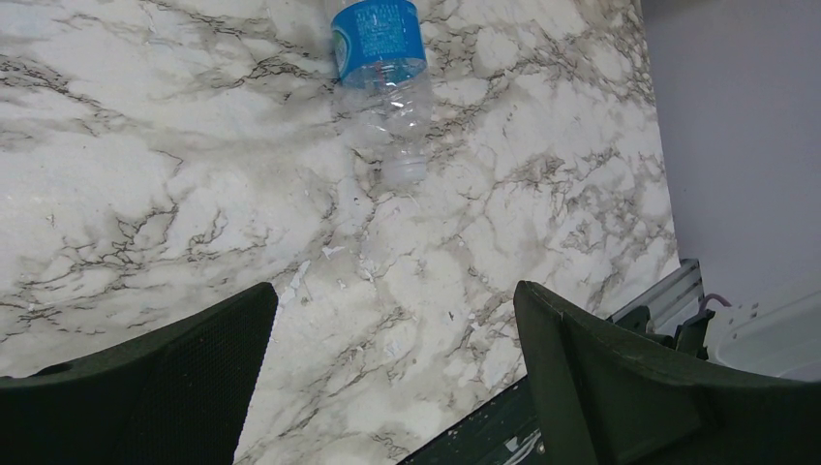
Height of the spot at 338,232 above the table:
0 mm
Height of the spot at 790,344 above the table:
195 mm
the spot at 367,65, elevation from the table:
38 mm
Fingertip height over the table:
153 mm
